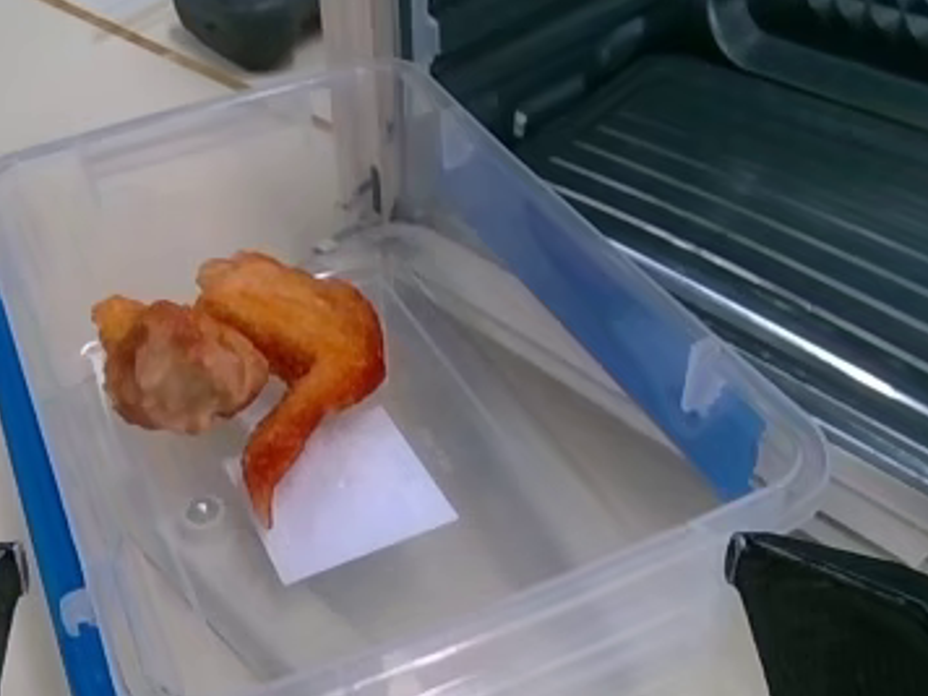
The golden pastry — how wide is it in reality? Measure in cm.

I'd estimate 5 cm.

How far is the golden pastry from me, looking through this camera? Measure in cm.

Its depth is about 29 cm.

